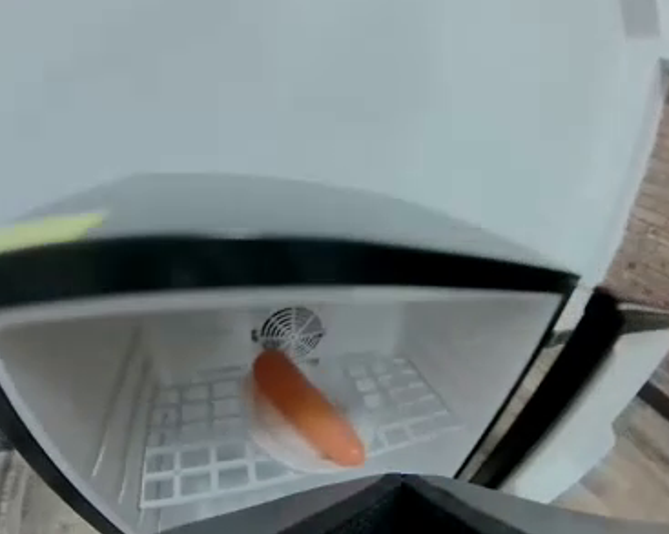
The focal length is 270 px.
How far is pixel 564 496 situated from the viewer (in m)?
0.33

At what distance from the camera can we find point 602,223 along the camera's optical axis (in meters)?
0.79

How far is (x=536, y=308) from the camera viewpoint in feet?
0.67

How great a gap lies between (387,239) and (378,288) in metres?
0.02

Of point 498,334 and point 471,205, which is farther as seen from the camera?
point 471,205

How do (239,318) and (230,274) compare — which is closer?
(230,274)

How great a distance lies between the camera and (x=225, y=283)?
0.11 metres

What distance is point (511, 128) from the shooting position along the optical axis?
23.86 inches

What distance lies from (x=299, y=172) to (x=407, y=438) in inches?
16.68

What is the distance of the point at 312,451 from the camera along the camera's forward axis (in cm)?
23.5

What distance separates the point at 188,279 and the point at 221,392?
0.895 ft

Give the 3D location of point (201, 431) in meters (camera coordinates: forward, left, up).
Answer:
(0.258, 0.153, -0.166)

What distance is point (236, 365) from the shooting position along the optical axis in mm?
358

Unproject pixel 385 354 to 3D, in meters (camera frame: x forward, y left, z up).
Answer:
(0.415, -0.079, -0.137)

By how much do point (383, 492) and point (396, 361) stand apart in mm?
345

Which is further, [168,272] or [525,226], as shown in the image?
[525,226]

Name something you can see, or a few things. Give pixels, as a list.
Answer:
- white plate [270,440]

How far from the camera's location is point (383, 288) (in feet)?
0.43
